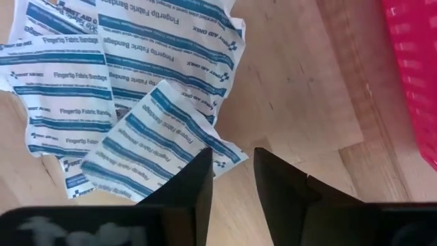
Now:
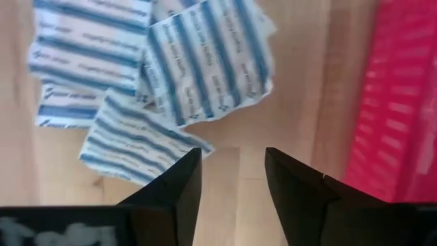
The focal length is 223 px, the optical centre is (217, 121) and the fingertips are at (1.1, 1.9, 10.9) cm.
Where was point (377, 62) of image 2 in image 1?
out of view
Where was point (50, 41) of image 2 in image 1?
[39, 122]
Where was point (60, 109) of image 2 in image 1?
[81, 176]
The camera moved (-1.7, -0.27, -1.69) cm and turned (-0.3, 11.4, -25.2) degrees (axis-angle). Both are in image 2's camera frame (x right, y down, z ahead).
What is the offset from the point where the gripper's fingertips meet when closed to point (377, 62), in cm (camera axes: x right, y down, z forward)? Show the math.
Match in image 1: out of view, so can't triangulate
Depth by eye ≈ 11.3 cm
Right of the camera = (x − centre x) × depth / focal length = (377 − 217) × 11.3 / 223 = 8.1 cm
Down from the camera = (y − centre y) × depth / focal length = (62 − 121) × 11.3 / 223 = -3.0 cm
From the fingertips = (right, down, depth) − fingertips = (8.1, -3.0, 11.3) − (1.1, 1.9, 10.9) = (7.0, -4.9, 0.4) cm
Between the fingers? no
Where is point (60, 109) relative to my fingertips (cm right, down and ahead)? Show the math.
Match in image 1: (81, 176)
Lens distortion: small
Corrected for the turn = (81, 176) rotated by (0.3, -11.4, 25.2) degrees = (-1, 99)
Parallax in x = -1 − 60 = -61 px
Pixels from centre = -1 − 217 = -218 px
Depth = (focal length × move right − pixels from centre × move ahead) / parallax = (223 × (-1.7) − (-218) × (-1.69)) / (-61) = (-379.1 − 368.42) / (-61) = -747.52 / (-61) = 12.3 cm
Right of the camera = (x − centre x) × depth / focal length = (60 − 217) × 12.3 / 223 = -8.7 cm
Down from the camera = (y − centre y) × depth / focal length = (109 − 121) × 12.3 / 223 = -0.7 cm
From the fingertips = (right, down, depth) − fingertips = (-8.7, -0.7, 12.3) − (1.1, 1.9, 10.9) = (-9.8, -2.6, 1.4) cm
Between the fingers? no
